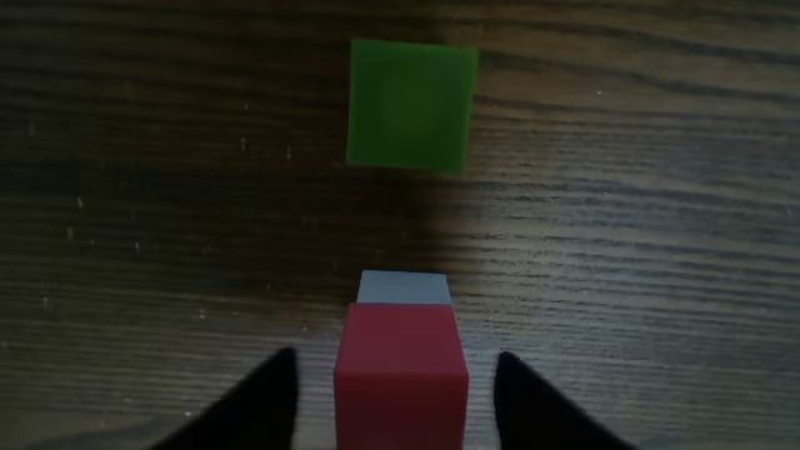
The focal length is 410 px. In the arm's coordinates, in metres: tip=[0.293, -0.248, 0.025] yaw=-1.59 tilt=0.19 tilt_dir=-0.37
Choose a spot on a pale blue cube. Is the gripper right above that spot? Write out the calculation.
Pale blue cube: pixel (404, 289)
Where the gripper would land: (392, 375)
Gap right in the image ≈ 0.004 m
Gap up in the image ≈ 0.012 m
Image right, in the arm's axes = (cos(yaw), sin(yaw)) = (cos(-1.59), sin(-1.59)) = (-0.019, -1.000)
Image up, in the arm's axes = (-sin(yaw), cos(yaw)) = (1.000, -0.019)
Move = gap right * image right + gap up * image up = 0.004 * (-0.019, -1.000) + 0.012 * (1.000, -0.019) = (0.012, -0.004) m
New position = tip + move = (0.293, -0.248) + (0.012, -0.004) = (0.305, -0.252) m
Length of the move = sqrt(0.012^2 + (-0.004)^2) = 0.013 m
Lined up (within 0.02 m)? 0.013 < 0.02, so yes
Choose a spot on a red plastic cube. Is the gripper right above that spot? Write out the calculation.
Red plastic cube: pixel (400, 381)
Where the gripper would land: (392, 375)
Gap right in the image ≈ 0.002 m
Gap up in the image ≈ 0.011 m
Image right, in the arm's axes = (cos(yaw), sin(yaw)) = (cos(-1.59), sin(-1.59)) = (-0.019, -1.000)
Image up, in the arm's axes = (-sin(yaw), cos(yaw)) = (1.000, -0.019)
Move = gap right * image right + gap up * image up = 0.002 * (-0.019, -1.000) + 0.011 * (1.000, -0.019) = (0.011, -0.002) m
New position = tip + move = (0.293, -0.248) + (0.011, -0.002) = (0.304, -0.250) m
Length of the move = sqrt(0.011^2 + (-0.002)^2) = 0.011 m
Lined up (within 0.02 m)? 0.011 < 0.02, so yes
